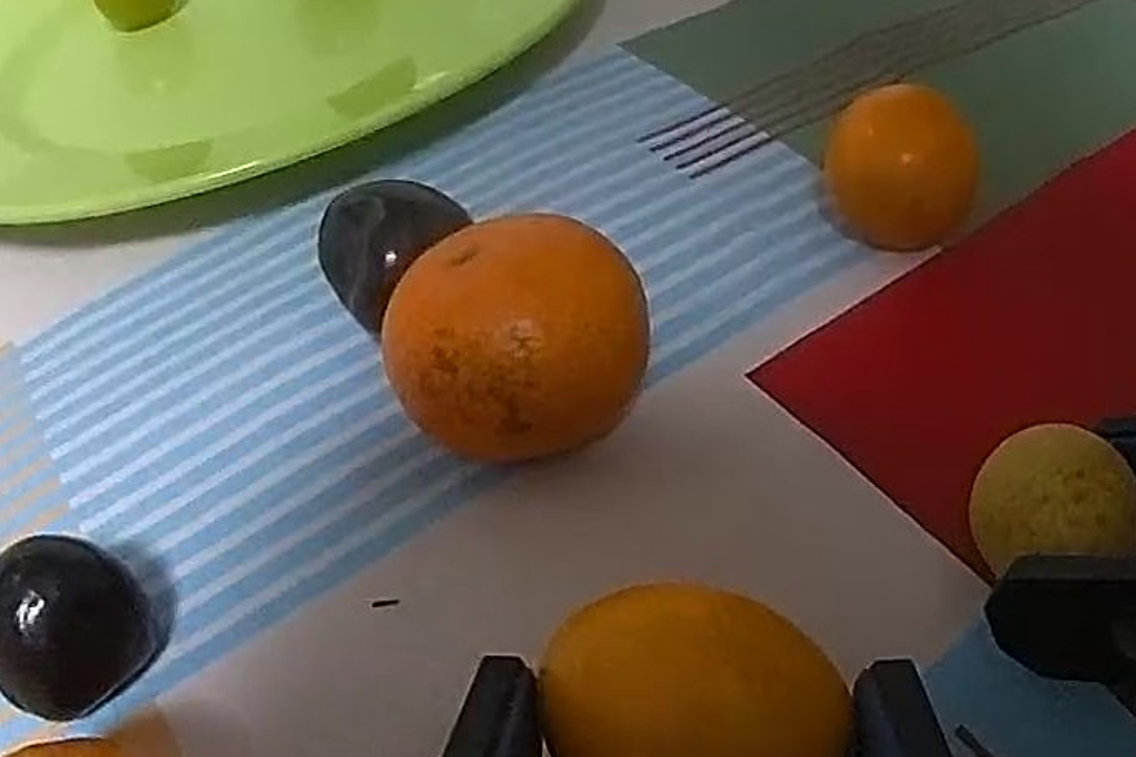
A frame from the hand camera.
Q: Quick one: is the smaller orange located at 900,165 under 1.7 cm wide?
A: Nope
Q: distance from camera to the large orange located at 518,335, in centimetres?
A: 14.1 cm
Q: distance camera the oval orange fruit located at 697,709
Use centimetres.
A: 10.5 cm
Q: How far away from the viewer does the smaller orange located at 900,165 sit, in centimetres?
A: 18.3 cm
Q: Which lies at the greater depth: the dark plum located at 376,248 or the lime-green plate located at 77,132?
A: The lime-green plate
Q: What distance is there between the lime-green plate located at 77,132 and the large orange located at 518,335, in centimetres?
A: 17.2 cm
